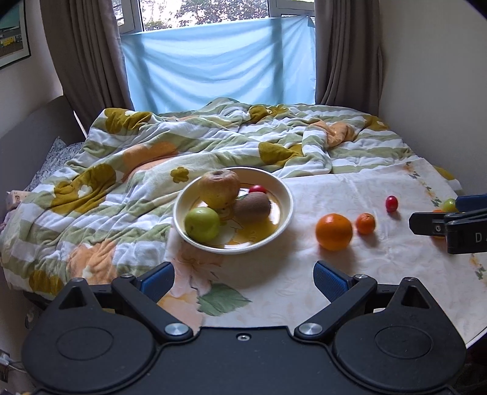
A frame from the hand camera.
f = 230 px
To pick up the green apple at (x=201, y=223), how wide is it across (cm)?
5.3 cm
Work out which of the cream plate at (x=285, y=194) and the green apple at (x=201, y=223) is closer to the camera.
The green apple
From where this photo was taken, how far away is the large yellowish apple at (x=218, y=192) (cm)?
35.0 cm
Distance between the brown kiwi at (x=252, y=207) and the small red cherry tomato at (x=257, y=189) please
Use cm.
5.8 cm
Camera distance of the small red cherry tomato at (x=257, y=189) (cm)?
38.6 cm
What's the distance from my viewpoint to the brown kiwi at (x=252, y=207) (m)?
0.338 m
